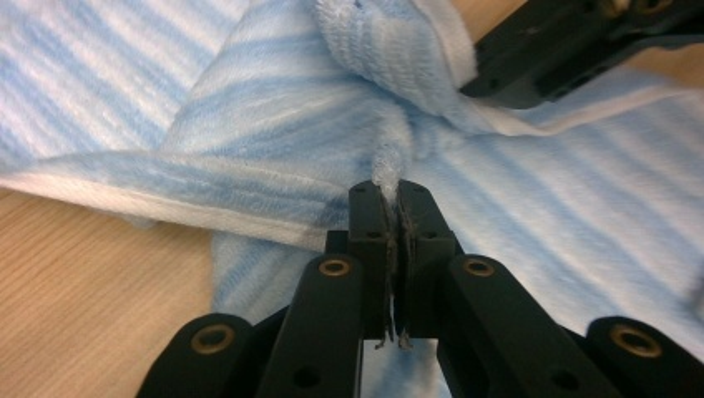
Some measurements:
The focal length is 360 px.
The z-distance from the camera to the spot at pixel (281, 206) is 111 millimetres.
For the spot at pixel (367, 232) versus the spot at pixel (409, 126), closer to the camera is the spot at pixel (367, 232).
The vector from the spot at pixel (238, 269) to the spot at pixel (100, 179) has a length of 46 millimetres.
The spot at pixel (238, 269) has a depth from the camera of 108 millimetres.
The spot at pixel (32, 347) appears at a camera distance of 116 millimetres.
